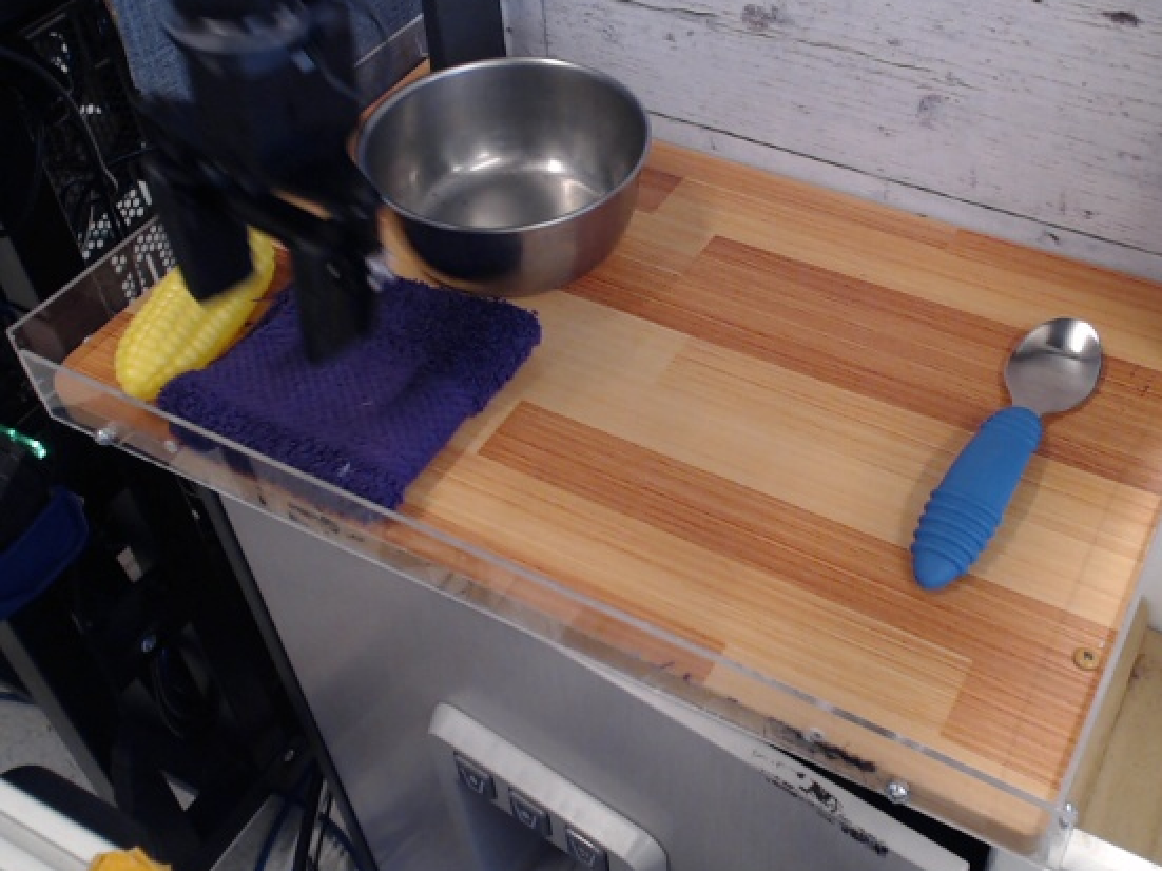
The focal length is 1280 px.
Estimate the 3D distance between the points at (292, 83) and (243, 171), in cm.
3.2
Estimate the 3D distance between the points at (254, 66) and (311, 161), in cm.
3.8
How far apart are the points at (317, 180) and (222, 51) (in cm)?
4.8
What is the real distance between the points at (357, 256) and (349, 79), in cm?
6.0
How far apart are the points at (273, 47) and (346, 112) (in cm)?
4.6
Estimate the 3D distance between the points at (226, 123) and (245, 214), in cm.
3.9
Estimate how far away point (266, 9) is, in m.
0.37
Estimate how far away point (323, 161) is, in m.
0.41
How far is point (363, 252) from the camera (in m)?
0.40
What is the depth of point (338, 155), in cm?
41.2
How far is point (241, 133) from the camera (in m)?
0.39
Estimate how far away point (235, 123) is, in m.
0.39
